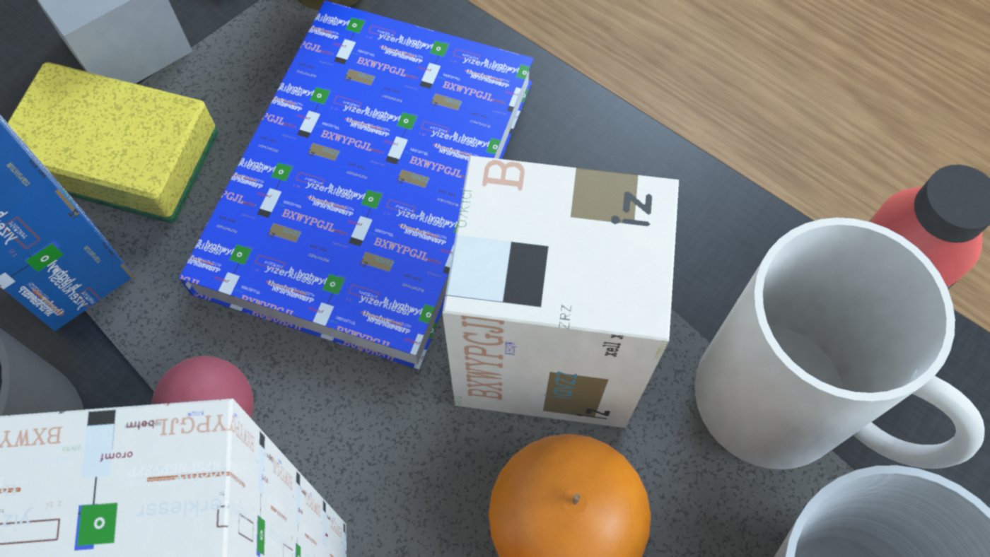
camera depth of the mug at pixel 843,337: 43.5 centimetres
camera depth of the box at pixel 558,289: 34.1 centimetres
camera depth of the book at pixel 359,183: 47.5 centimetres
camera depth of the sponge at pixel 115,140: 47.7 centimetres
camera depth of point 408,224: 46.5 centimetres
camera depth of point 568,420: 44.7 centimetres
point 590,424 rearward offset from point 249,447: 19.1 centimetres
